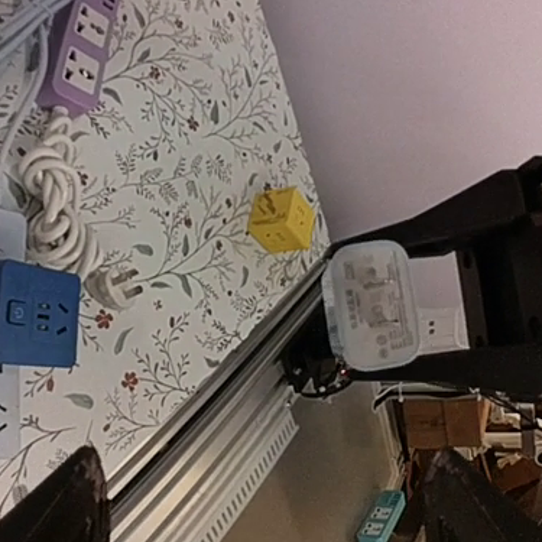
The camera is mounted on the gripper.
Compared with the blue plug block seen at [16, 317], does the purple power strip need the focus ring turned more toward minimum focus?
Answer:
no
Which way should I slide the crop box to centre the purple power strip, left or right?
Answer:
left
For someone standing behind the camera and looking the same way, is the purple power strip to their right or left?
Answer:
left
